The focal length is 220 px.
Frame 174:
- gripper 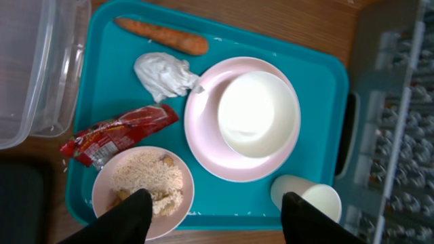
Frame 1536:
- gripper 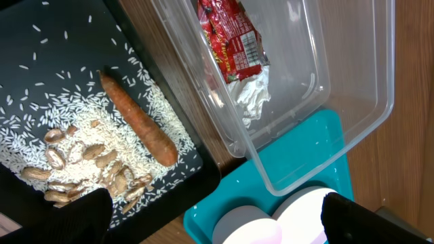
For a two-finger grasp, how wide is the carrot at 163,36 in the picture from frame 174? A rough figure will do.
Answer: 21 millimeters
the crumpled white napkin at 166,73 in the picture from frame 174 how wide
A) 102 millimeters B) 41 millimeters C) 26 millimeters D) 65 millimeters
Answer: D
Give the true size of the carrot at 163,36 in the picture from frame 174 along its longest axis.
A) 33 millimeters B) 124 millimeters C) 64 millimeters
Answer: B
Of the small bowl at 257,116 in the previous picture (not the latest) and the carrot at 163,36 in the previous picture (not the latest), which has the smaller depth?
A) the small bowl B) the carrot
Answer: B
